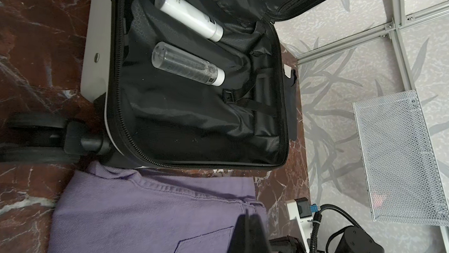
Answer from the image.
**If the gripper and the white tube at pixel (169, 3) were listed in the camera's left-to-right order, would the white tube come last?
(A) no
(B) yes**
A

**In the camera view, is neither 'the gripper is right of the white tube' nor 'the white tube is left of the gripper' false?
(A) no
(B) yes**
B

